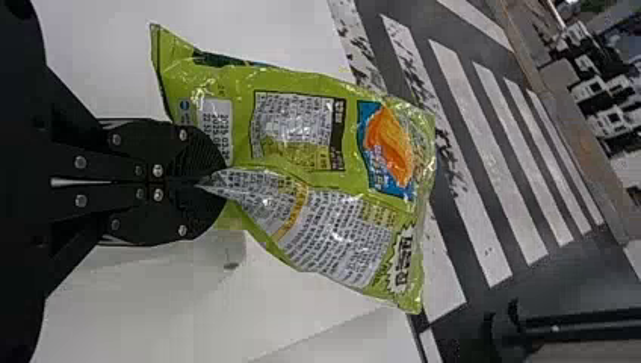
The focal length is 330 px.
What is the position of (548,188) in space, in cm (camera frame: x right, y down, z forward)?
(253.0, 9.4, 370.8)

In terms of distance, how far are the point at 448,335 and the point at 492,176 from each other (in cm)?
165.6

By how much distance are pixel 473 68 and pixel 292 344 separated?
4074 mm

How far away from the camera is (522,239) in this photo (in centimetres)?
271.1

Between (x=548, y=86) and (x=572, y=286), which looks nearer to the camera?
(x=572, y=286)

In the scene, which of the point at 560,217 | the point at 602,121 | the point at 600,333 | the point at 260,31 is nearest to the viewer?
the point at 260,31

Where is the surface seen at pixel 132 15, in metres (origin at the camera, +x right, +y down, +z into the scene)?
(-0.230, -0.196, 0.388)

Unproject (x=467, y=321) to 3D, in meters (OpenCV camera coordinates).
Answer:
(0.793, 0.789, 1.819)

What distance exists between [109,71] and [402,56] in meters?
2.636

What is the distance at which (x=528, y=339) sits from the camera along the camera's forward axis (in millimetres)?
1801

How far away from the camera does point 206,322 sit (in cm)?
30.8

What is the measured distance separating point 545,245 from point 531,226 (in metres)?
0.232

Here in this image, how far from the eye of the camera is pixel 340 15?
90.10 inches

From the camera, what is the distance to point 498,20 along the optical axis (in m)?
5.800

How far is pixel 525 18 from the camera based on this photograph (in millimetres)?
7157

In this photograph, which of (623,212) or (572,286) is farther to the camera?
(623,212)

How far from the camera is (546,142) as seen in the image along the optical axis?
14.833 ft

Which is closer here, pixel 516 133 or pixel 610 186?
pixel 516 133

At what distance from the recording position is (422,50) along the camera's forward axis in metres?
2.995

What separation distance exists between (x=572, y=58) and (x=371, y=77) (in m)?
7.234

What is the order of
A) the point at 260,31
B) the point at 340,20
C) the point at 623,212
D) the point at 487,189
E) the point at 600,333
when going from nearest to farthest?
the point at 260,31 < the point at 600,333 < the point at 340,20 < the point at 487,189 < the point at 623,212

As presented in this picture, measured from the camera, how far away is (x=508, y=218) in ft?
8.866

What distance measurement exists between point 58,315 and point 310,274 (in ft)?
0.788
